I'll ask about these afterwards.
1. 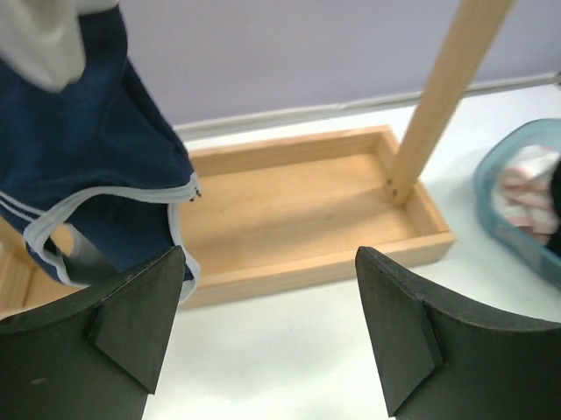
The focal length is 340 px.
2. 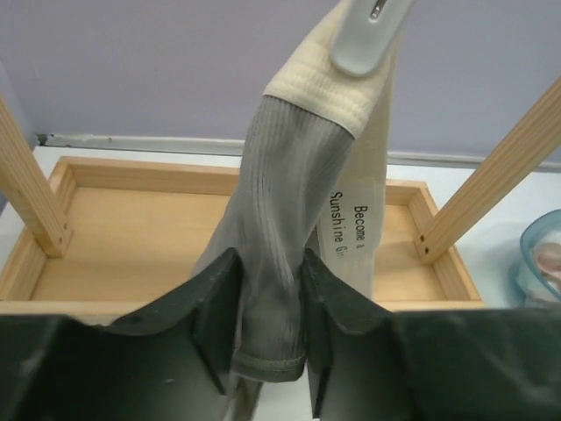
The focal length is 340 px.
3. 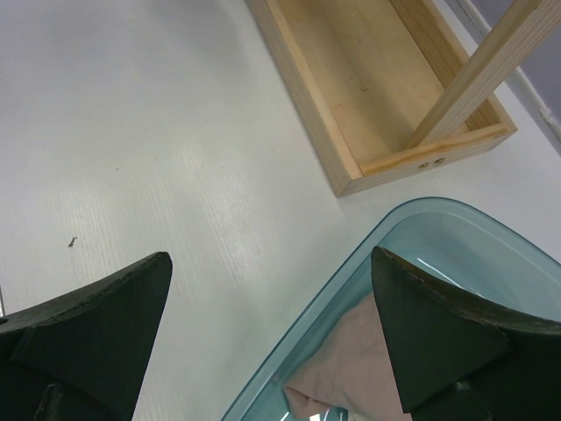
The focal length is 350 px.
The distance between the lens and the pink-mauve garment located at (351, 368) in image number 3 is 308 millimeters.
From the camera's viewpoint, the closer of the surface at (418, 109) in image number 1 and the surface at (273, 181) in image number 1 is the surface at (418, 109) in image number 1.
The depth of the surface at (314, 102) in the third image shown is 401 millimeters.
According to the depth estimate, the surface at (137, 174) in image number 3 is 394 millimeters from the camera.
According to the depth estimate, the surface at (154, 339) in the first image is 114 millimeters from the camera.
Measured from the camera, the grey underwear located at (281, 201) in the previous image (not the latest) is 118 millimeters away.
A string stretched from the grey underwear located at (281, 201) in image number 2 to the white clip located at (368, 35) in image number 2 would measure 59 millimeters.
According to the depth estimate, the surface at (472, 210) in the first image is 533 millimeters from the camera.
